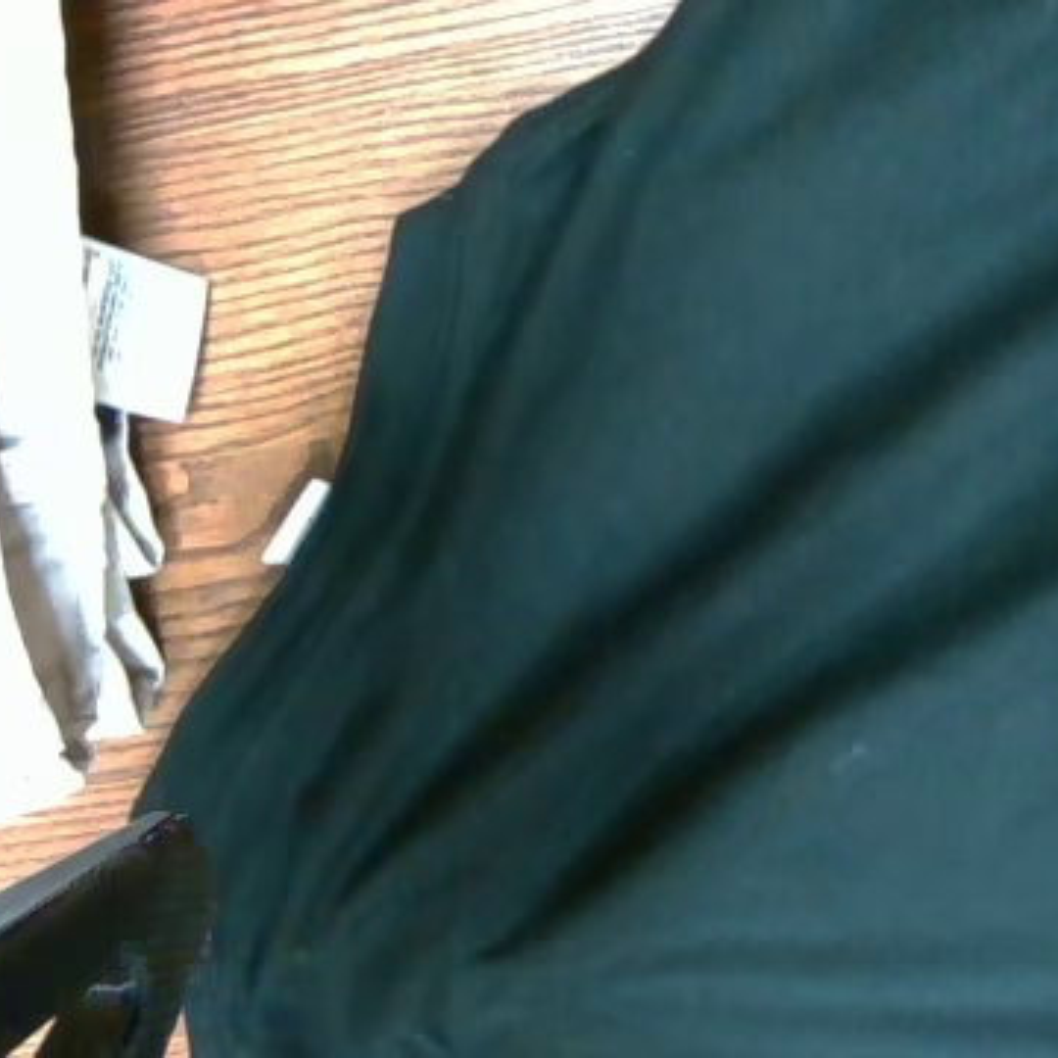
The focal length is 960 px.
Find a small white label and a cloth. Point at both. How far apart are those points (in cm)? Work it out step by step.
Small white label: at (145, 295), depth ≈ 23.0 cm
Cloth: at (962, 515), depth ≈ 25.7 cm
Offset across the image ≈ 21.3 cm
Depth offset = 25.7 - 23.0 = 2.7 cm
Distance = sqrt(offset across the image^2 + depth offset^2) = sqrt(21.3^2 + 2.7^2) = 21.5 cm
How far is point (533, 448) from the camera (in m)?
0.254
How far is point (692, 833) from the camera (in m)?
0.273
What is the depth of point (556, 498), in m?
0.256
